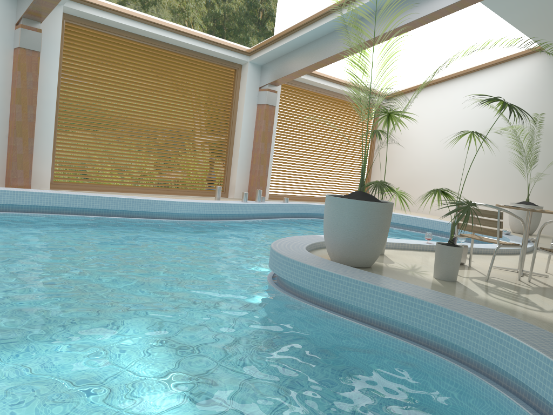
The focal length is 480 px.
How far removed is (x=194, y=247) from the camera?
5.96m

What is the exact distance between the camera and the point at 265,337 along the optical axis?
3.15 m

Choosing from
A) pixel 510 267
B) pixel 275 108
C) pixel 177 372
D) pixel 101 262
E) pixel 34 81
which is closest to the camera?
pixel 177 372

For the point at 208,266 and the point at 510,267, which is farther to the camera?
the point at 510,267

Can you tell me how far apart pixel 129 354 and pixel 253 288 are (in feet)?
5.94

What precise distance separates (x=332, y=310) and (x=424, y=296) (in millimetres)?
849

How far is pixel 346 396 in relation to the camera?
8.07 ft

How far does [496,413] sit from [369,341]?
0.98 meters

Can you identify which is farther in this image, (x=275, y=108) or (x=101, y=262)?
(x=275, y=108)

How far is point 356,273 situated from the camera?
3879 millimetres

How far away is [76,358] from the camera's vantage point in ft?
8.31

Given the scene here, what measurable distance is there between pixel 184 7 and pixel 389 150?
10622mm

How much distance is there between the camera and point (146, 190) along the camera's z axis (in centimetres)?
957

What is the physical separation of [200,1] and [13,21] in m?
13.4

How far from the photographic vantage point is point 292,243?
5.03 m

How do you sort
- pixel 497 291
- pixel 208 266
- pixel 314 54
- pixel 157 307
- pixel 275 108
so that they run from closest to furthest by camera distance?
1. pixel 157 307
2. pixel 497 291
3. pixel 208 266
4. pixel 314 54
5. pixel 275 108

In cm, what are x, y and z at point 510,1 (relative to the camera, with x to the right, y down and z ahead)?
(415, -365, 852)

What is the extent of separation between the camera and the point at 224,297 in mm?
3967

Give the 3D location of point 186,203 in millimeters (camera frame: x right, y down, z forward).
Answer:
(-1545, -70, 8231)

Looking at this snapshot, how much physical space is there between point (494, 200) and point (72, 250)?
10.2 metres

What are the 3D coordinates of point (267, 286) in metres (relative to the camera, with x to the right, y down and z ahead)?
(-0.09, 0.74, 4.49)

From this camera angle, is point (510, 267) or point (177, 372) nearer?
point (177, 372)

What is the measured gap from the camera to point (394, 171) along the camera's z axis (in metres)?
14.0
